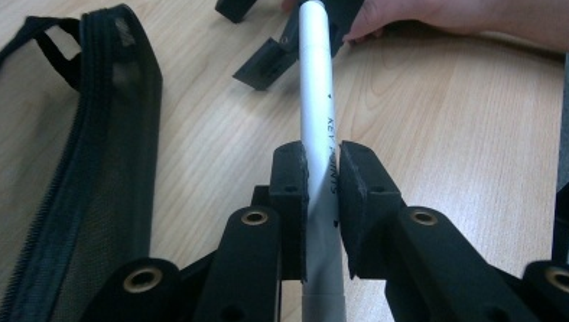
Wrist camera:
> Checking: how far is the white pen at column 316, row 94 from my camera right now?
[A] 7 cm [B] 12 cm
B
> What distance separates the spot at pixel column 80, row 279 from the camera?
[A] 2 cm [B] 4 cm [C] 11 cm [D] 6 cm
C
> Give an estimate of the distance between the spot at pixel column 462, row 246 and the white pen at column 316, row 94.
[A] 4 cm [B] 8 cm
B
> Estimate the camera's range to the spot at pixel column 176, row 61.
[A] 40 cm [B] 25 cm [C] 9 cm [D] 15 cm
B
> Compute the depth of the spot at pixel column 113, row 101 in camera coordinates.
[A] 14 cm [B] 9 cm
A
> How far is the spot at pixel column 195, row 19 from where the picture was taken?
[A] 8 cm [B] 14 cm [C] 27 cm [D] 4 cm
C
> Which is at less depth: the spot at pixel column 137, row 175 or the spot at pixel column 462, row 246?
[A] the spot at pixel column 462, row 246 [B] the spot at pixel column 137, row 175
A
